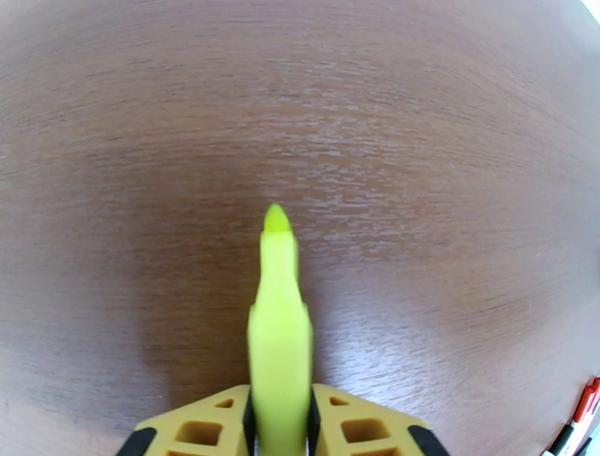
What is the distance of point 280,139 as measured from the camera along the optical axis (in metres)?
0.087

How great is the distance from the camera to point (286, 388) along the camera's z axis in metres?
0.072

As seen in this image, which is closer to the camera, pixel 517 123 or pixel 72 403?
pixel 72 403

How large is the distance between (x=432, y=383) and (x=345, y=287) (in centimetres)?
5.9

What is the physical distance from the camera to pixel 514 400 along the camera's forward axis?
0.119 meters

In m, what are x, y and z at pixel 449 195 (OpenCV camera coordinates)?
(0.057, -0.015, 0.099)

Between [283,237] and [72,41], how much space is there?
0.324 ft

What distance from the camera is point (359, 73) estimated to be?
9.0 cm

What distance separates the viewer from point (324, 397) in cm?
7.9

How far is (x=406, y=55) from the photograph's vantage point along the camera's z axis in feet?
0.304

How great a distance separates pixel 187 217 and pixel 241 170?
2.0cm

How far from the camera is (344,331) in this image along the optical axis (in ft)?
0.311

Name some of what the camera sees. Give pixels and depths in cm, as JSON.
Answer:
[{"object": "yellow pen", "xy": [279, 337], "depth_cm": 7.2}]

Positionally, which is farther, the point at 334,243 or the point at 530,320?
the point at 530,320

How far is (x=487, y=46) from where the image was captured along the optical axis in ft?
0.329

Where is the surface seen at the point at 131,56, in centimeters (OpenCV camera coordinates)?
(-4.8, -5.6, 7.6)

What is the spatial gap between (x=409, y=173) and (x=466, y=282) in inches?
1.84
